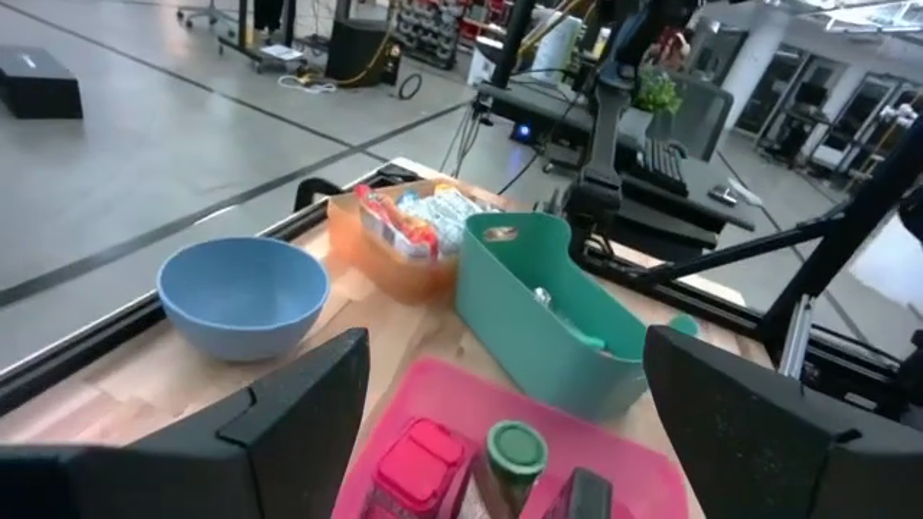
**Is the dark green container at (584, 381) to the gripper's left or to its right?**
right

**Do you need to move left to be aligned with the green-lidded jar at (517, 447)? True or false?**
false

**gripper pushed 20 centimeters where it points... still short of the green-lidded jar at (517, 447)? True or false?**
false

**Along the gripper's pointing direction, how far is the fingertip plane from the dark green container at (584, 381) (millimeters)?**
287

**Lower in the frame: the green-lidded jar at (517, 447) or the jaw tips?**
the green-lidded jar at (517, 447)

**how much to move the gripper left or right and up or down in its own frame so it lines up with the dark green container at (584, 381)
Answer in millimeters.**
right 103, down 204

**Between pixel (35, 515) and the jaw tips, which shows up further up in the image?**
the jaw tips

